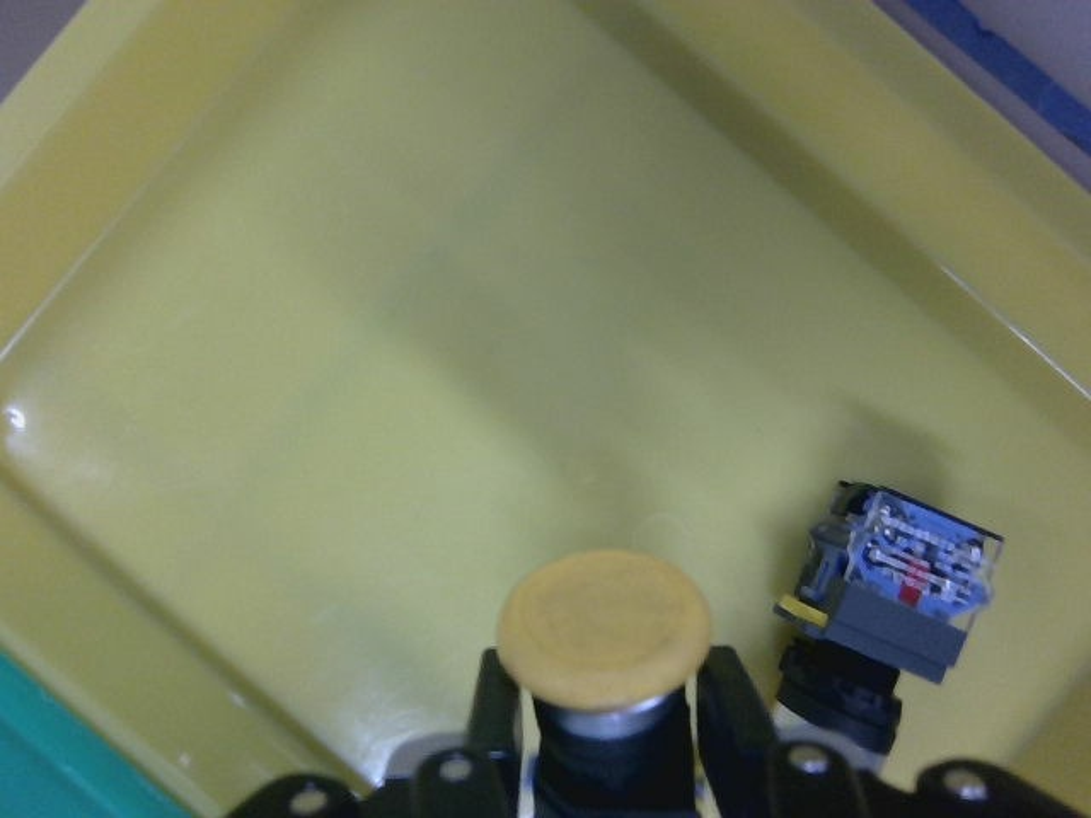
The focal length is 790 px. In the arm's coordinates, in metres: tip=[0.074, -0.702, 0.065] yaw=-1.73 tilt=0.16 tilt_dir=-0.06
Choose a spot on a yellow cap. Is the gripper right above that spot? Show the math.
Yellow cap: at (604, 629)
Going straight down, the gripper lands at: (607, 694)
Error right in the picture: about -0.001 m
Error up in the picture: about 0.017 m
Picture right, in the arm's axes = (cos(yaw), sin(yaw)) = (cos(-1.73), sin(-1.73)) = (-0.159, -0.987)
Picture up, in the arm's axes = (-sin(yaw), cos(yaw)) = (0.987, -0.159)
Move = error right * picture right + error up * picture up = -0.001 * (-0.159, -0.987) + 0.017 * (0.987, -0.159) = (0.017, -0.002) m
New position = tip + move = (0.074, -0.702) + (0.017, -0.002) = (0.091, -0.704) m
Distance to move = sqrt(0.017^2 + (-0.002)^2) = 0.017 m
Lined up (within 0.02 m)? 0.017 < 0.02, so yes
